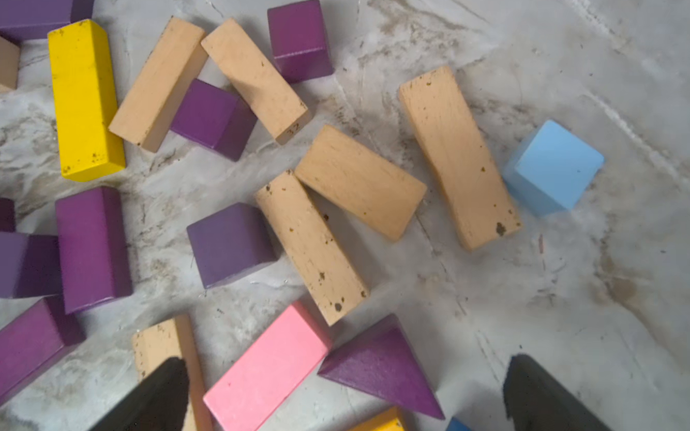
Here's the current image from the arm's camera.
the spot at (53,421) distance from viewpoint - 201 millimetres
the pink block at (267,373) depth from viewpoint - 177 millimetres
measured depth of the purple wedge at (384,373) - 158 millimetres
